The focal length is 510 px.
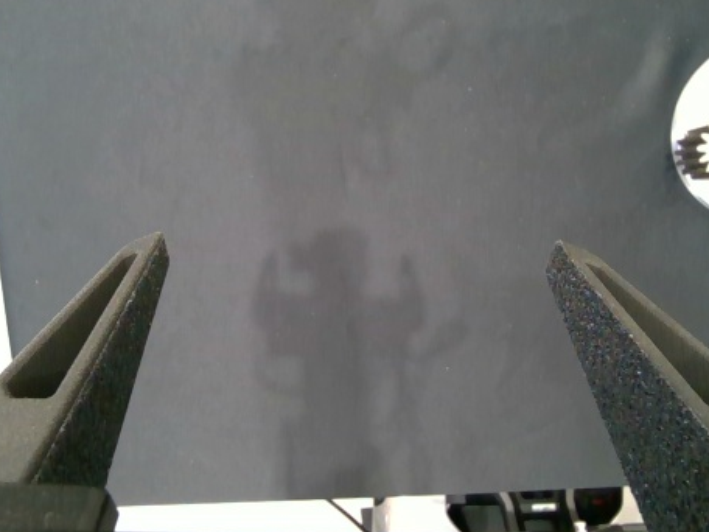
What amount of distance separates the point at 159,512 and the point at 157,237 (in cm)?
39.2

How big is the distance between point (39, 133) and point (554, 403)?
1.530 ft

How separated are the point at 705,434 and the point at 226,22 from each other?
39.9cm

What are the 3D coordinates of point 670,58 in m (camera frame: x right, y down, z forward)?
(0.240, -0.158, 0.402)

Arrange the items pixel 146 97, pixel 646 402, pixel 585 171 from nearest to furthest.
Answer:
pixel 646 402 → pixel 146 97 → pixel 585 171

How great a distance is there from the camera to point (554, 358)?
41.8cm

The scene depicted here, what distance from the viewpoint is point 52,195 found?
1.258 feet

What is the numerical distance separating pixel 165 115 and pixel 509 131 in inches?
10.53

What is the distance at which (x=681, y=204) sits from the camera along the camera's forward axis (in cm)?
41.2

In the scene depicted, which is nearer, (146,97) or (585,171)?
(146,97)

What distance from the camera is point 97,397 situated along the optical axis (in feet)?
0.262

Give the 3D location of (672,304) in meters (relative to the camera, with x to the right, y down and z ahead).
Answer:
(0.251, 0.031, 0.419)

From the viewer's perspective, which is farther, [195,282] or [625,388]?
[195,282]

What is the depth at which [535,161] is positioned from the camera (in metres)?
0.403

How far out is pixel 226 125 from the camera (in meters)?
0.387

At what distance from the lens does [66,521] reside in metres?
0.060

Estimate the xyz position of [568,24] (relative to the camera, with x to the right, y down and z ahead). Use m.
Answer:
(0.161, -0.184, 0.396)

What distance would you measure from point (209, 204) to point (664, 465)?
1.174ft

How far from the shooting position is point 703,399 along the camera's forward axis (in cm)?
8.9

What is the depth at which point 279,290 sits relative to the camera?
0.402 m

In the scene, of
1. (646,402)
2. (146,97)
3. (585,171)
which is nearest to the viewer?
(646,402)

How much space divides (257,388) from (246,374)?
1.5 cm
